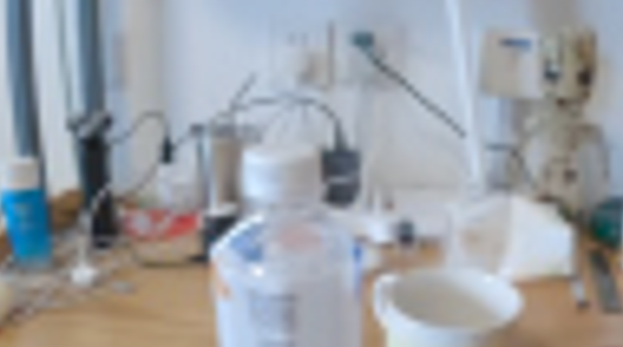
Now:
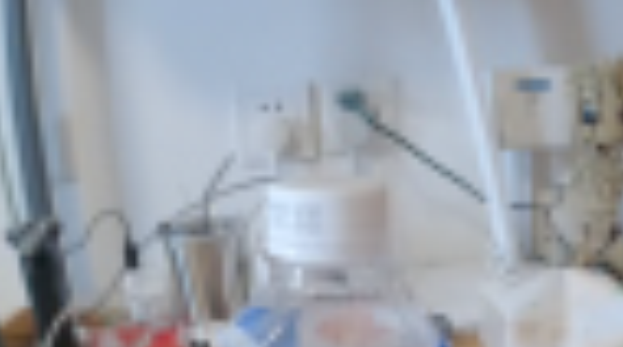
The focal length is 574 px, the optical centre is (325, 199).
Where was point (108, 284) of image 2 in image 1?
[146, 171]
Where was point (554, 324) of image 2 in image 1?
[497, 238]
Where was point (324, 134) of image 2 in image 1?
[338, 66]
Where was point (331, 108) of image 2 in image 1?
[345, 45]
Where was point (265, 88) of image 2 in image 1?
[293, 21]
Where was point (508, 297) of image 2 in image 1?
[462, 213]
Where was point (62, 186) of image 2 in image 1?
[114, 89]
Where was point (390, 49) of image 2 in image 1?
[399, 1]
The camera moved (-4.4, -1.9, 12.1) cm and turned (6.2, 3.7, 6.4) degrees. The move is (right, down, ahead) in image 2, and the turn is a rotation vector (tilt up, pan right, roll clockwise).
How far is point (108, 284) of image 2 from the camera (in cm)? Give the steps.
Same point in image 1: (146, 171)
Lens distortion: too large to triangulate
Depth ≈ 65.1 cm
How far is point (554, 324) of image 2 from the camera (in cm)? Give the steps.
Same point in image 1: (497, 238)
Lens distortion: too large to triangulate
Depth ≈ 41.9 cm
